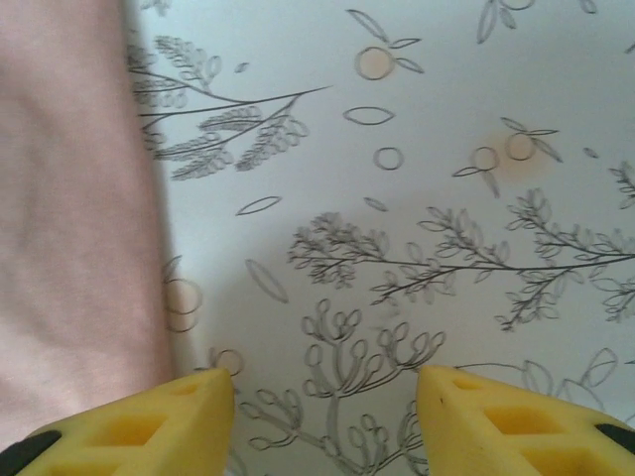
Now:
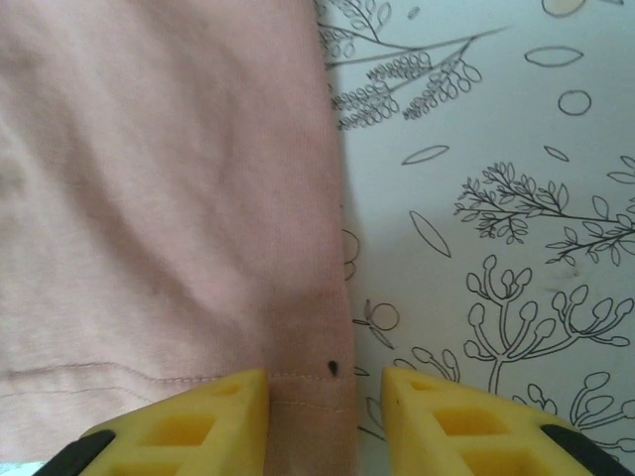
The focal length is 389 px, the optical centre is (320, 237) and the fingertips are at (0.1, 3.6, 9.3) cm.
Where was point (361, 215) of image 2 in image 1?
[200, 266]
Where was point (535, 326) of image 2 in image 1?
[365, 362]
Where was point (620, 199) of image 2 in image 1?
[429, 245]
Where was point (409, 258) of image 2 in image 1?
[249, 305]
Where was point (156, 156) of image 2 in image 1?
out of view
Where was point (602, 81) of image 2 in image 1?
[411, 141]
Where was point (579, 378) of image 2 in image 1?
[404, 405]
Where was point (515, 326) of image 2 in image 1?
[348, 363]
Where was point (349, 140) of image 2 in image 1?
[184, 190]
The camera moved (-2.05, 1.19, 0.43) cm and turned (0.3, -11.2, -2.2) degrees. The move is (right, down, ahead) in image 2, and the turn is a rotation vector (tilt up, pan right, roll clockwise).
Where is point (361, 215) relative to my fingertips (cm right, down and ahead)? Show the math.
In image 1: (200, 266)
Lens distortion: small
With the camera's turn undone = (200, 266) rotated by (-0.3, 11.2, 2.2) degrees = (278, 264)
Shift in x = 278 - 361 = -83 px
Pixels from centre = 278 - 320 = -42 px
Depth = (focal length × move right - pixels from centre × move ahead) / shift = (389 × (-2.05) - (-42) × 0.43) / (-83) = (-797.45 - (-18.06)) / (-83) = -779.39 / (-83) = 9.4 cm
Right of the camera = (x - centre x) × depth / focal length = (361 - 320) × 9.4 / 389 = 1.0 cm
Down from the camera = (y - centre y) × depth / focal length = (215 - 237) × 9.4 / 389 = -0.5 cm
Offset = (right, down, depth) - fingertips = (1.0, -0.5, 9.4) - (0.1, 3.6, 9.3) = (0.9, -4.1, 0.1) cm
If I closed now, would that point be between the fingertips? no
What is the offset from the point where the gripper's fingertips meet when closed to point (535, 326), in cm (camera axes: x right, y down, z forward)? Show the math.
In image 1: (365, 362)
Lens distortion: small
With the camera's turn undone = (365, 362) rotated by (-0.3, 11.2, 2.2) degrees = (440, 373)
Shift in x = 440 - 535 = -95 px
Pixels from centre = 440 - 320 = 120 px
Depth = (focal length × move right - pixels from centre × move ahead) / shift = (389 × (-2.05) - 120 × 0.43) / (-95) = (-797.45 - 51.6) / (-95) = -849.05 / (-95) = 8.9 cm
Right of the camera = (x - centre x) × depth / focal length = (535 - 320) × 8.9 / 389 = 4.9 cm
Down from the camera = (y - centre y) × depth / focal length = (326 - 237) × 8.9 / 389 = 2.0 cm
Offset = (right, down, depth) - fingertips = (4.9, 2.0, 8.9) - (0.1, 3.6, 9.3) = (4.8, -1.6, -0.4) cm
If I closed now, would that point be between the fingertips? maybe
